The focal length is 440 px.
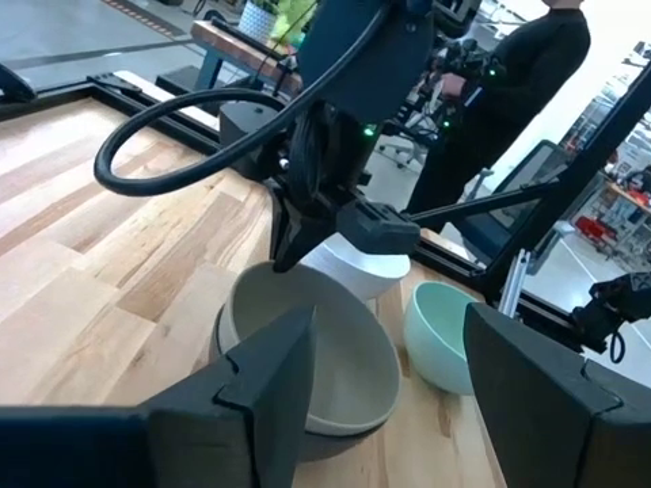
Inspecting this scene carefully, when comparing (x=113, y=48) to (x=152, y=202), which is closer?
(x=152, y=202)

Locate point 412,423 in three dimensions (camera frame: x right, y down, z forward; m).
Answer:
(0.088, 0.179, 0.431)

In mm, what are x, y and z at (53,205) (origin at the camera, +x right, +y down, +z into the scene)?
(-268, -38, 454)

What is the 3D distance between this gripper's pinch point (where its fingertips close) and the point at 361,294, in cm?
40.8

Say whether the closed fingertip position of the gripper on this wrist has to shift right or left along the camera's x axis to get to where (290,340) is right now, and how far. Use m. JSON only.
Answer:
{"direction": "left", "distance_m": 0.025}

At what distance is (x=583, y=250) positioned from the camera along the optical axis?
14.381ft

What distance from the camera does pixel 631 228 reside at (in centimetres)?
416.4

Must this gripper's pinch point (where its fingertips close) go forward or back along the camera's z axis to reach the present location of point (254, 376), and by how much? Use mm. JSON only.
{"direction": "back", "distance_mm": 39}

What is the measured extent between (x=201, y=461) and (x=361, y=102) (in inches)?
8.75

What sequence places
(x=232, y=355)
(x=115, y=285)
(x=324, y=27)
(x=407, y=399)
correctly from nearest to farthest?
(x=232, y=355), (x=324, y=27), (x=115, y=285), (x=407, y=399)

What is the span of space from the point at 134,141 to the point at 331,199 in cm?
44.3

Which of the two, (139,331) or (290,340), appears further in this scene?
(139,331)

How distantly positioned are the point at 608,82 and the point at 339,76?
12.753 feet

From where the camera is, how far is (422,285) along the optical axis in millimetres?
525

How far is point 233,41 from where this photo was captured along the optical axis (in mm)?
1642

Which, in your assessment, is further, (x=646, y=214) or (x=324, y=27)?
(x=646, y=214)

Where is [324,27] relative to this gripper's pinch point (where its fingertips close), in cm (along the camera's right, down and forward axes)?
(-1.8, -13.1, 11.8)

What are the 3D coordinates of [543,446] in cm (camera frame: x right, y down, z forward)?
(3.6, 3.3, 6.9)

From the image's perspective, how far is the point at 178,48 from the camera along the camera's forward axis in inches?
162.54

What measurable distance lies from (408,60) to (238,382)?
0.672ft

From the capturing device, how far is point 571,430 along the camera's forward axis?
0.202 feet

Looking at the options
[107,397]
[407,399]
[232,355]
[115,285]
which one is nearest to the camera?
[232,355]

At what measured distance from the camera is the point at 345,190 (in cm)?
31.4

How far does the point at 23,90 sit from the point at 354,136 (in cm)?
47.2

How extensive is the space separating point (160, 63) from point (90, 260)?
3.69 meters

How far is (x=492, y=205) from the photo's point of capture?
0.71 m

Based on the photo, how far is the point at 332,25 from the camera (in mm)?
224
